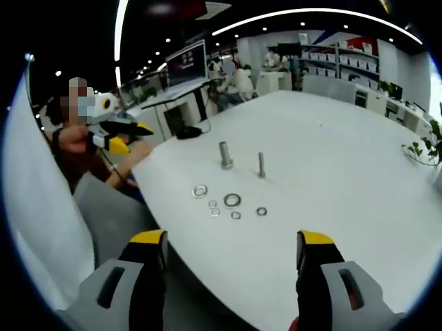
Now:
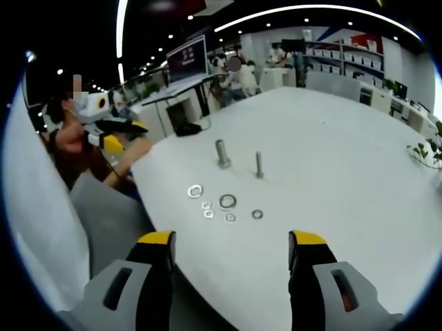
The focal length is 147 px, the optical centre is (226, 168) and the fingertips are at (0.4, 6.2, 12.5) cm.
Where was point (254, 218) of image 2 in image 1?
[258, 215]
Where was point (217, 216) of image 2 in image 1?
[223, 214]
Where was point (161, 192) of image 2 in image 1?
[164, 192]
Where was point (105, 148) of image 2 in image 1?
[110, 150]
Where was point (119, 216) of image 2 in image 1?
[122, 217]
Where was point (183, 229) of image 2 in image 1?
[188, 228]
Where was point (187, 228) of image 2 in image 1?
[193, 227]
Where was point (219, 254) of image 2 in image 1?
[227, 251]
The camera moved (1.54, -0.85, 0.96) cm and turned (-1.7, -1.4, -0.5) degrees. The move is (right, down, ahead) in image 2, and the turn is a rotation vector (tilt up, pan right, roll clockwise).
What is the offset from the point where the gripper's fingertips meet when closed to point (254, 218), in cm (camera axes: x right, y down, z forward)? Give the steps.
Match in image 1: (258, 215)
Lens distortion: small
Without the rotation = (258, 215) rotated by (1.7, 1.4, 0.5) degrees = (261, 211)
Disparity in x = 261 − 254 = 7 px, too small to triangulate
Depth ≈ 23.4 cm
Right of the camera ≈ 4.6 cm
Down from the camera ≈ 8.6 cm
Offset = (right, down, depth) − fingertips = (4.6, 8.6, 23.4) − (0.4, 6.2, 12.5) = (4.2, 2.4, 10.9) cm
Between the fingers? no
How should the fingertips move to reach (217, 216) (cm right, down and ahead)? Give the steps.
Match in image 1: (223, 214)
Lens distortion: small
Without the rotation = (223, 214) rotated by (1.7, 1.4, 0.5) degrees = (226, 209)
Disparity in x = 226 − 217 = 9 px, too small to triangulate
Depth ≈ 25.2 cm
Right of the camera ≈ -1.6 cm
Down from the camera ≈ 8.6 cm
Offset = (right, down, depth) − fingertips = (-1.6, 8.6, 25.2) − (0.4, 6.2, 12.5) = (-2.0, 2.4, 12.7) cm
Between the fingers? no
